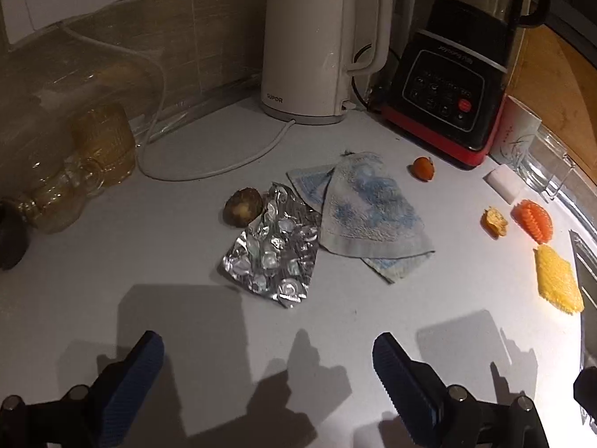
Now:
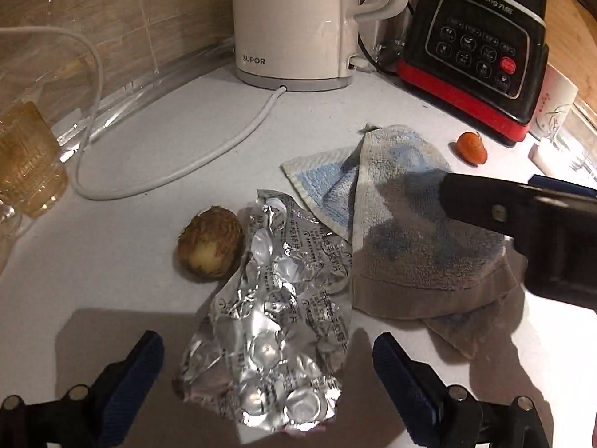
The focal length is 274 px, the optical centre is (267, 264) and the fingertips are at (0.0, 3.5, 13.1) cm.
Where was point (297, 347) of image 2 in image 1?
[288, 261]
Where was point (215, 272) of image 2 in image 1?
[246, 219]
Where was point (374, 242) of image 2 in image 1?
[335, 214]
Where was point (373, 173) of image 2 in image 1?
[340, 178]
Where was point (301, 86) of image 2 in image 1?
[306, 120]
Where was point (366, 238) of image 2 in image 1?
[330, 211]
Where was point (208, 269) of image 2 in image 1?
[243, 216]
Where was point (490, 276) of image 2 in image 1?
[410, 238]
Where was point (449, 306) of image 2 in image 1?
[380, 252]
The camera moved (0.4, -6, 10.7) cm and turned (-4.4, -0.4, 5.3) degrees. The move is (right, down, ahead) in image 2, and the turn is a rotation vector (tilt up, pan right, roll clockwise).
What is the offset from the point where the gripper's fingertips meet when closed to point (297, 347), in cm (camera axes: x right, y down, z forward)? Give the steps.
Match in image 1: (288, 261)
Lens distortion: small
Corrected for the turn = (288, 261) rotated by (4.4, 0.4, -5.3) degrees = (289, 238)
Disparity in y = 238 - 347 = -109 px
Pixels from centre = 238 - 264 = -26 px
Depth = (focal length · move down - pixels from centre · move ahead) / disparity = (274 · (-6) - (-26) · 10.7) / (-109) = (-1644 - (-278.2)) / (-109) = -1365.8 / (-109) = 12.5 cm
Right of the camera = (x - centre x) · depth / focal length = (297 - 267) · 12.5 / 274 = 1.4 cm
Down from the camera = (y - centre y) · depth / focal length = (347 - 264) · 12.5 / 274 = 3.8 cm
Offset = (right, down, depth) - fingertips = (1.4, 3.8, 12.5) - (0.0, 3.5, 13.1) = (1.4, 0.3, -0.6) cm
Between the fingers? yes
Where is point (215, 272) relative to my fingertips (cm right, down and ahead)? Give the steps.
Match in image 1: (246, 219)
Lens distortion: small
Corrected for the turn = (246, 219) rotated by (4.4, 0.4, -5.3) degrees = (243, 199)
Disparity in y = 199 - 272 = -73 px
Pixels from centre = 199 - 264 = -65 px
Depth = (focal length · move down - pixels from centre · move ahead) / disparity = (274 · (-6) - (-65) · 10.7) / (-73) = (-1644 - (-695.5)) / (-73) = -948.5 / (-73) = 13.0 cm
Right of the camera = (x - centre x) · depth / focal length = (215 - 267) · 13.0 / 274 = -2.5 cm
Down from the camera = (y - centre y) · depth / focal length = (272 - 264) · 13.0 / 274 = 0.4 cm
Offset = (right, down, depth) - fingertips = (-2.5, 0.4, 13.0) - (0.0, 3.5, 13.1) = (-2.5, -3.1, -0.1) cm
Between the fingers? no
